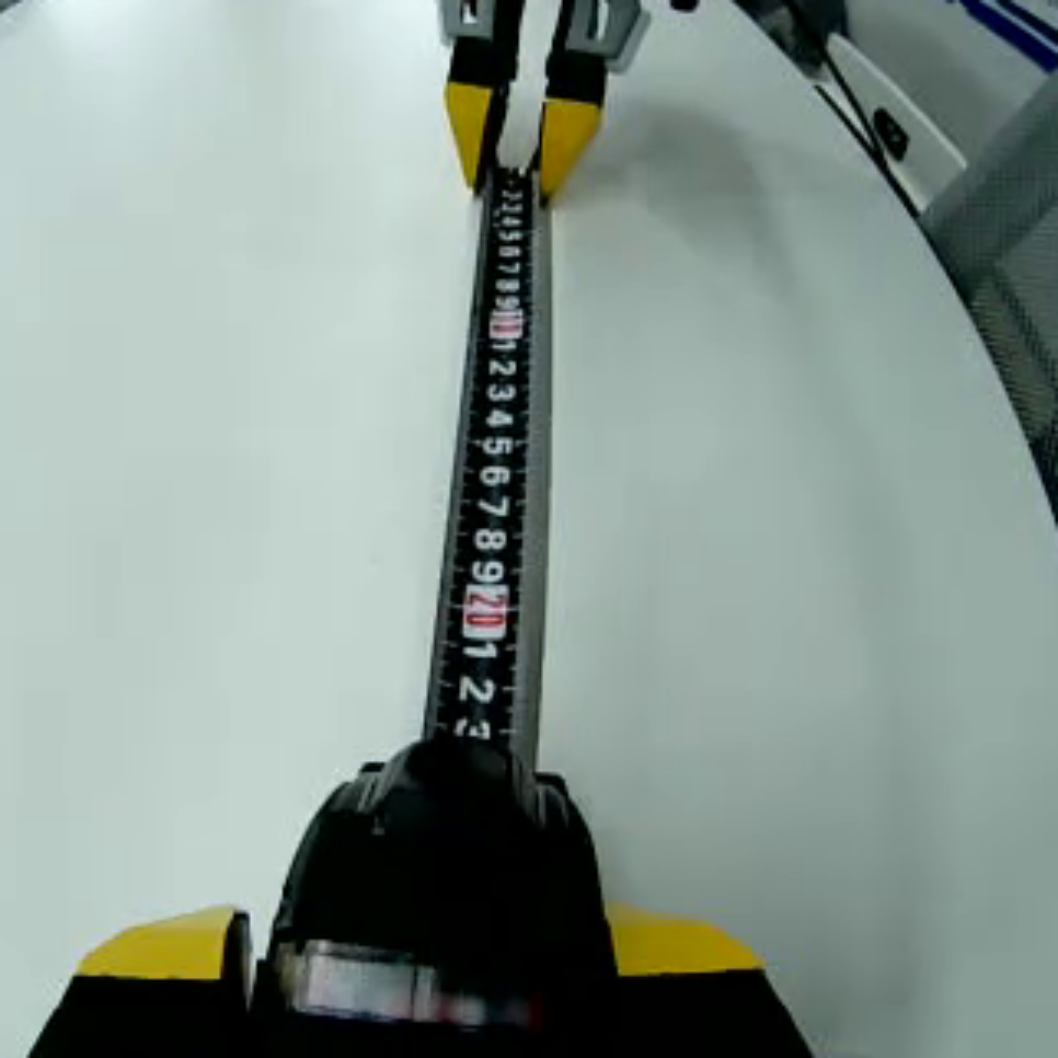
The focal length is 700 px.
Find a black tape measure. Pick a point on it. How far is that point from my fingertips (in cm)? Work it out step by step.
Where the fingertips would meet: pixel (463, 902), depth ≈ 11.6 cm
Black tape measure: pixel (484, 648), depth ≈ 17.2 cm
Forward = object depth − fingertip depth = 17.2 − 11.6 = 5.6 cm
Right of the fingertips ≈ 0.7 cm
Down from the fingertips ≈ -4.0 cm
Straight-line distance = √(forward² + right² + down²) = √(5.6² + 0.7² + (-4.0)²) = 6.9 cm
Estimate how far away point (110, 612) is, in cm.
18.5
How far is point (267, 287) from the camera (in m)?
0.246
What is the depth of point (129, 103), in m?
0.368
